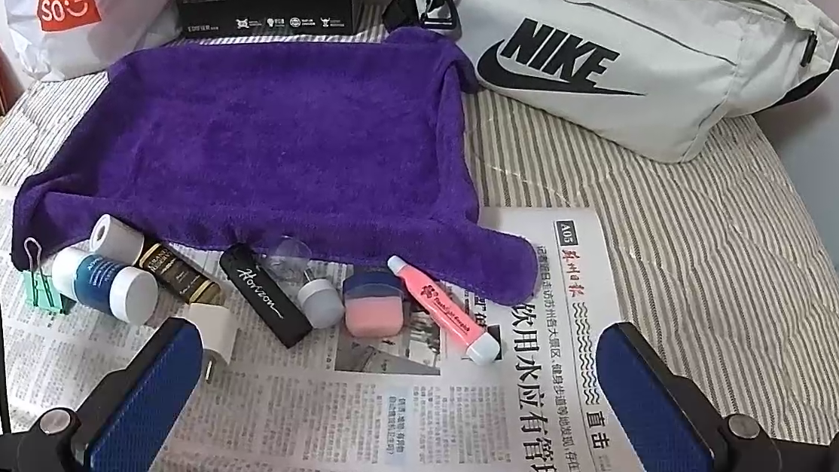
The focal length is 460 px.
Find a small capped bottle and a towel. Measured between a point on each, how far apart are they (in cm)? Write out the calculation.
Small capped bottle: pixel (316, 298), depth ≈ 25.8 cm
Towel: pixel (270, 145), depth ≈ 36.7 cm
Gap in the image plane ≈ 11.5 cm
Depth gap = 36.7 - 25.8 = 10.9 cm
Straight-line distance = √(gap in the image plane² + depth gap²) = √(11.5² + 10.9²) = 15.8 cm
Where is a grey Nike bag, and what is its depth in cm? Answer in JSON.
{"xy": [608, 16], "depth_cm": 32.0}
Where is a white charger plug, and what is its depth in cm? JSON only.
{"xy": [212, 329], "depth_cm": 23.7}
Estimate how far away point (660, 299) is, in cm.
27.7
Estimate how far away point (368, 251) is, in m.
0.286
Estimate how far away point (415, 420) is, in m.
0.229
